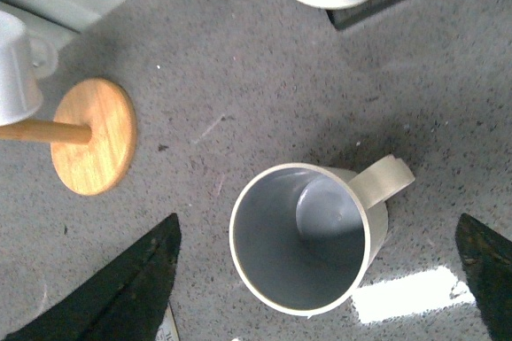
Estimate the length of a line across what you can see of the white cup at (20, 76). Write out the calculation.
True span ≈ 7.9 cm
Opposite edges: (20, 20), (20, 120)
Apparent span = 120 - 20 = 100 px
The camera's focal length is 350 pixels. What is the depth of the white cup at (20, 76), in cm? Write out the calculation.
Distance from the camera = focal length × true span / apparent span = 350 × 7.9 / 100 = 27.6 cm
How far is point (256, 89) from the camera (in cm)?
32.2
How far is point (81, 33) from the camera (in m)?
0.430
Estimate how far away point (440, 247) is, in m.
0.248
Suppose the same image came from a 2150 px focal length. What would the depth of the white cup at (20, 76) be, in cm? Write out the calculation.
Distance from the camera = focal length × true span / apparent span = 2150 × 7.9 / 100 = 169.8 cm
